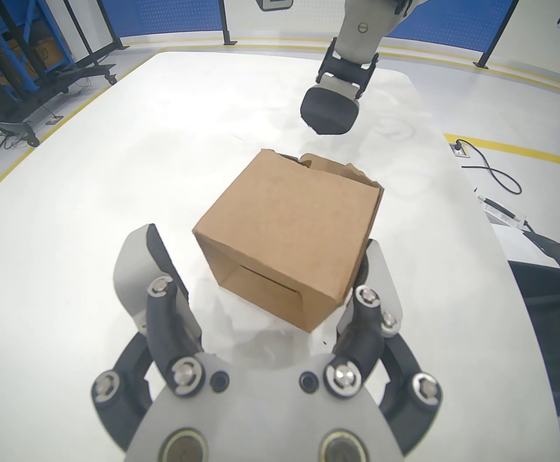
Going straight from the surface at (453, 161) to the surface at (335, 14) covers 286 cm.
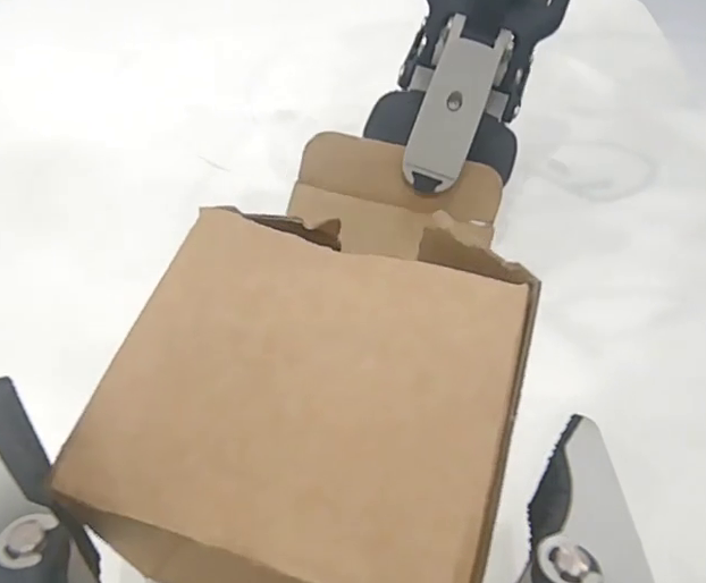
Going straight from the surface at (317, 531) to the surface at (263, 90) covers 34 cm.
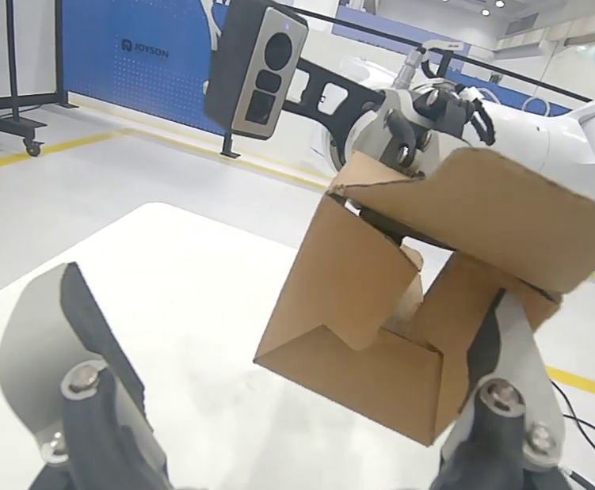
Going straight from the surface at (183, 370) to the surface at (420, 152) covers 32 cm.
